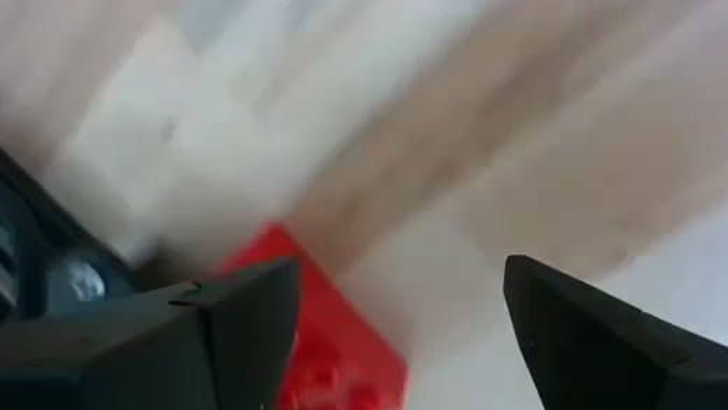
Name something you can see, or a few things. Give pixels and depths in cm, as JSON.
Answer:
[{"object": "red block", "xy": [328, 353], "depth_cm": 12.7}]

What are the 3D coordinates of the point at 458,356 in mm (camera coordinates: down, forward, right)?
(46, 139, 29)

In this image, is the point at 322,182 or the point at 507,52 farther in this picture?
the point at 322,182

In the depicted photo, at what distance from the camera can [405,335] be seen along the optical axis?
14.0cm

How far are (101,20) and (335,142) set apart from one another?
0.07 m

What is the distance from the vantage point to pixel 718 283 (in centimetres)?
11.5

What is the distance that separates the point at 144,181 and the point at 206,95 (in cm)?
3.6

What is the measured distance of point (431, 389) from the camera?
146mm

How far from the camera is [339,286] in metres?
0.14

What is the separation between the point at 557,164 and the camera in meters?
0.11

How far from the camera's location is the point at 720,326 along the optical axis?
119 millimetres

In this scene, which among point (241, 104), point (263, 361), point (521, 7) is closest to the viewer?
point (263, 361)

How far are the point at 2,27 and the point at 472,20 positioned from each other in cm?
13.1

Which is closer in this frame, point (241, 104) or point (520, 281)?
point (520, 281)

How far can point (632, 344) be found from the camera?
64 mm

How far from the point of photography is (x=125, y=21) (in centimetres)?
12.0

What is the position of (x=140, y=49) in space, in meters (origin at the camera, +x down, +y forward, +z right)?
(-0.042, 0.122, -0.061)
